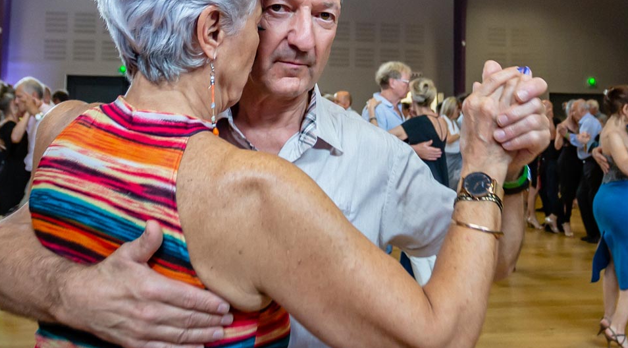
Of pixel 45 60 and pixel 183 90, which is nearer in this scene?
pixel 183 90

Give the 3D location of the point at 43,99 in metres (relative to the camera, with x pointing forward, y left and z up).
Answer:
(5.62, 1.95, 0.55)

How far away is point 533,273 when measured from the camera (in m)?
6.13

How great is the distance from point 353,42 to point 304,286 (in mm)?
13590

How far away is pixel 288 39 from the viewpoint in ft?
4.21

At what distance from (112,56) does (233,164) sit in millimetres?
13984

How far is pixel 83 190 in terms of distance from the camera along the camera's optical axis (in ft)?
2.88

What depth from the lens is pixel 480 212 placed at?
887 mm

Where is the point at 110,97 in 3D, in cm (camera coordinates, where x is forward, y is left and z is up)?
(1475, 390, 149)

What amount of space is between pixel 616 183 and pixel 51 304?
3895mm

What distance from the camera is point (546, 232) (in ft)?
28.0

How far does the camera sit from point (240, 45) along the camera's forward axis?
3.19 feet

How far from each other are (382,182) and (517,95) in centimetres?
40

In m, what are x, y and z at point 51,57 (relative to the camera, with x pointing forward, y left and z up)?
(13.93, 4.71, 2.14)

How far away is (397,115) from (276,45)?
465 cm

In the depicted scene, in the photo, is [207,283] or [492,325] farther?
[492,325]

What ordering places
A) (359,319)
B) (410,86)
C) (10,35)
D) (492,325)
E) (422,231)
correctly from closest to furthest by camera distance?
(359,319) → (422,231) → (492,325) → (410,86) → (10,35)

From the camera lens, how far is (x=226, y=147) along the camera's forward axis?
838mm

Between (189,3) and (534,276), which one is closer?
(189,3)

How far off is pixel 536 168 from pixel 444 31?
5.78 metres

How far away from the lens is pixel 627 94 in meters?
4.17

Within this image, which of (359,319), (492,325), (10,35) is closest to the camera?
(359,319)

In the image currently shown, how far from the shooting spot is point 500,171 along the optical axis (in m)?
0.94
